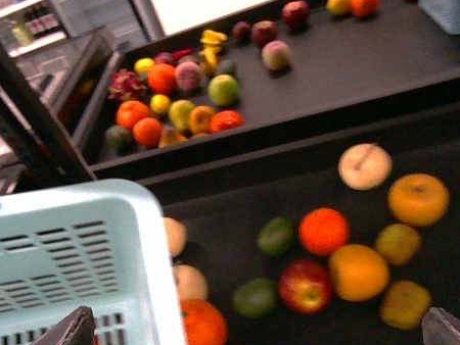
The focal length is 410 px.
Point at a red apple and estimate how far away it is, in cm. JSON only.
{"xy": [304, 287], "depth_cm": 60.8}
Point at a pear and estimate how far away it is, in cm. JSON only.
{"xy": [172, 137], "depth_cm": 103.4}
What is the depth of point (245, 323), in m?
0.667
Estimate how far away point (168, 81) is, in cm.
133.3
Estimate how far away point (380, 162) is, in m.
0.755
